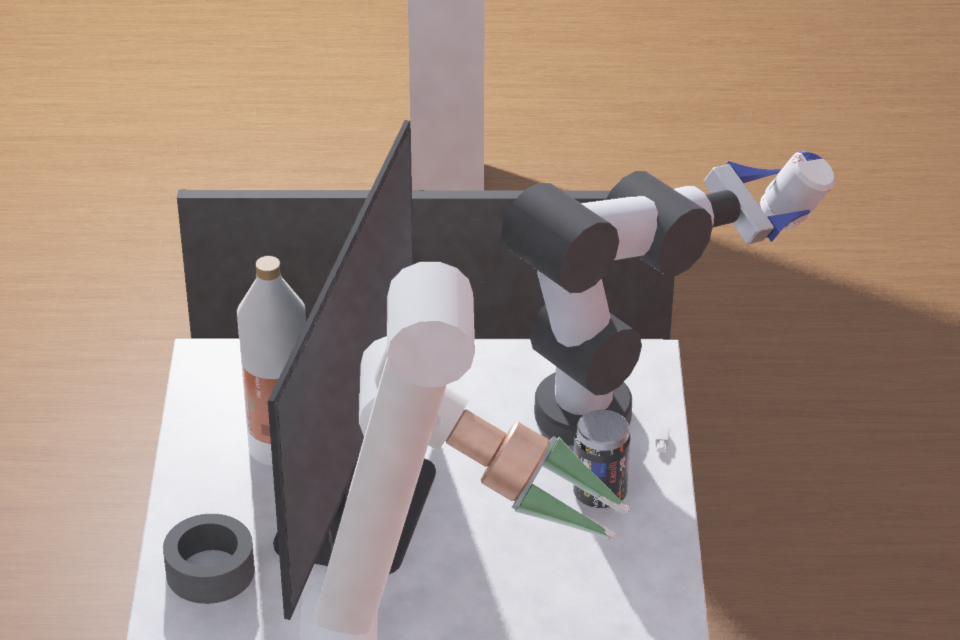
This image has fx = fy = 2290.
Query: Give me the depth of the jar at (603, 452).
Result: Roughly 2.94m.
Query: the depth at pixel (901, 255)?
Result: Roughly 4.65m.
Query: Give the 3D distance separating the jar at (603, 452) and the monitor at (331, 383).
Result: Roughly 0.40m.
Query: Estimate the distance from the camera to the monitor at (331, 383).
Result: Roughly 2.75m.
Query: I'm checking: pixel (624, 181) further than 2m from the camera? (yes/no)
Result: Yes.
Query: Which of pixel (521, 175) and pixel (771, 202) is the camera farther from?
Result: Pixel (521, 175).
Query: Let me know the depth of pixel (686, 210).
Result: Roughly 2.99m.
Query: How far from pixel (624, 181) is pixel (521, 175)?
Result: Roughly 1.83m.
